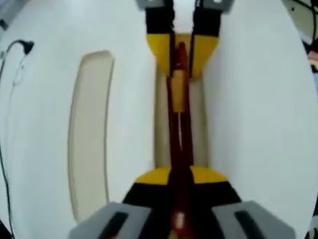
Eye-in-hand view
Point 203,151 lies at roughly 14.6 centimeters from the camera.
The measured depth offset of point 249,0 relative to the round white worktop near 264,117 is 4.1 centimeters.
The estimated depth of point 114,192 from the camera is 14.9 centimeters.
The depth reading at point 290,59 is 15.1 centimeters.
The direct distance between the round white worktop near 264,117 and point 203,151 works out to 8.3 centimeters.
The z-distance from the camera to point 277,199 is 12.0 centimeters.
